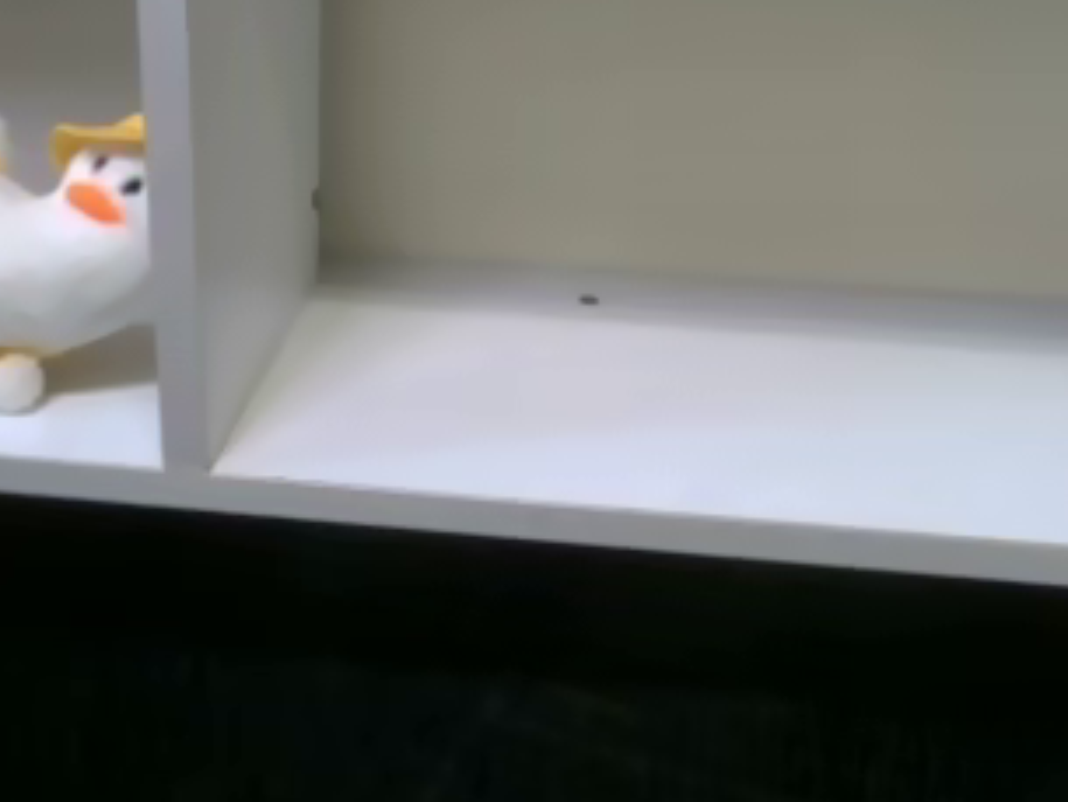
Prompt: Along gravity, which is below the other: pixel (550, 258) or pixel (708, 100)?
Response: pixel (550, 258)

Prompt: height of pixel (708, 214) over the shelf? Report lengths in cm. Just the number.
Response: 2.6

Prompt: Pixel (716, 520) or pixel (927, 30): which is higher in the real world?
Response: pixel (927, 30)

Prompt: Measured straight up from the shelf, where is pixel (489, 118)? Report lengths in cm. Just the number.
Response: 6.0

